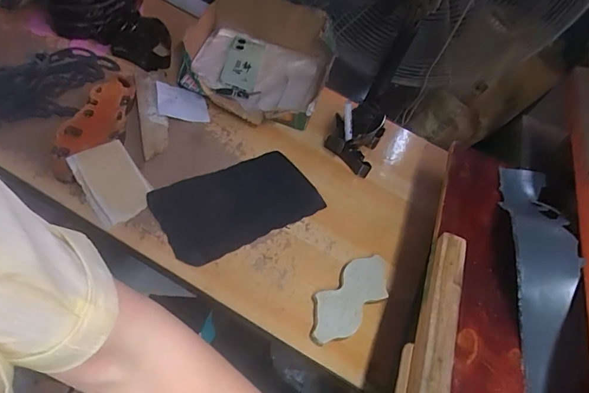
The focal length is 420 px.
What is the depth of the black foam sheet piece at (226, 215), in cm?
77.1
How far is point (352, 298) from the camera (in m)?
0.683
